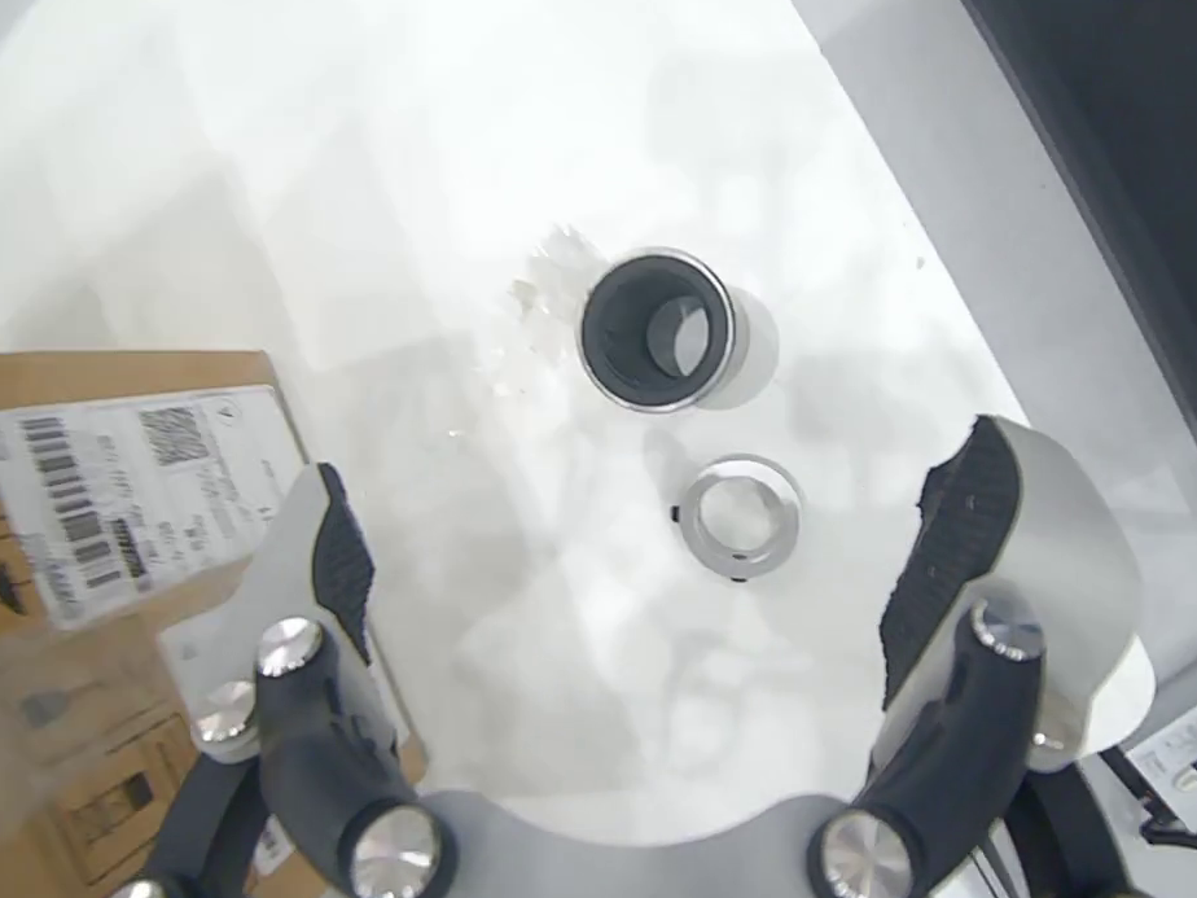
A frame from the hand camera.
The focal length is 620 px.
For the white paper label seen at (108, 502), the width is 0.074 meters.
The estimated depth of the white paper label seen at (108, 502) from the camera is 0.215 meters.
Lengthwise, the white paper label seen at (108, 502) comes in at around 0.121 meters.
